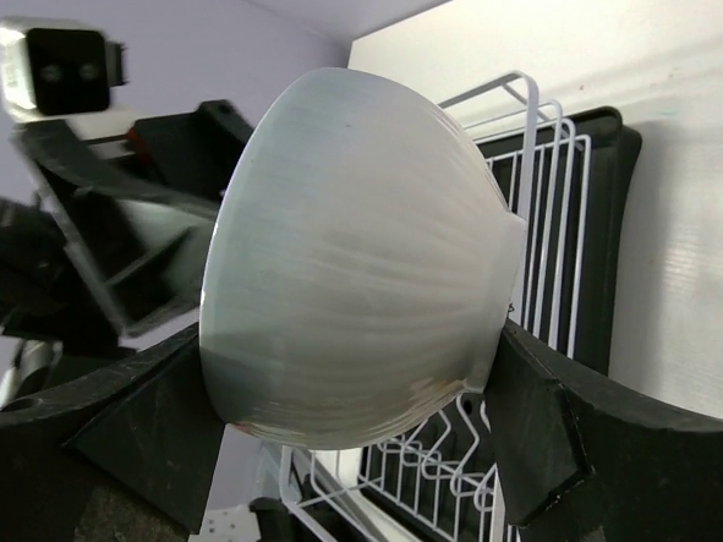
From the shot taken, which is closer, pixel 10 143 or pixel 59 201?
pixel 59 201

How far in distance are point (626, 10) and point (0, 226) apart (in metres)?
0.50

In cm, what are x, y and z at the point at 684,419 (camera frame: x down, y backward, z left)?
(2.1, -6.6, -4.5)

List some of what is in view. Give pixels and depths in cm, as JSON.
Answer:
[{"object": "rack", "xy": [549, 213], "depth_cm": 39.4}, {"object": "bowl", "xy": [354, 262], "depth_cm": 10.3}]

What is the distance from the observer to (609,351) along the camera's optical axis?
394 millimetres

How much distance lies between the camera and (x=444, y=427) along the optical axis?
476mm

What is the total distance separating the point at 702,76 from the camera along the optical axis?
356mm

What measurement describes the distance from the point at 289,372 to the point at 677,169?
1.257 ft

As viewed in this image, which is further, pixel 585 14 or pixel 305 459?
pixel 305 459

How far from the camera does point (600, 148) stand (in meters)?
0.38

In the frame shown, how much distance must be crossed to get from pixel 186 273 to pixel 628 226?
0.36 meters

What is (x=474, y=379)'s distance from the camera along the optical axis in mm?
125

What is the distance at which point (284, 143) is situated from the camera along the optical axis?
10.7cm

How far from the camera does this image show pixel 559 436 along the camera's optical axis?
0.08 m

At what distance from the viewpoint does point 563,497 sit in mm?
79

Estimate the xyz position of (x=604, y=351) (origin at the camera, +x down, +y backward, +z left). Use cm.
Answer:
(6.3, -36.9, -19.0)

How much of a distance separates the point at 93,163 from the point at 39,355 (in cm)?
17.3

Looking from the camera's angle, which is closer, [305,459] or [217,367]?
[217,367]
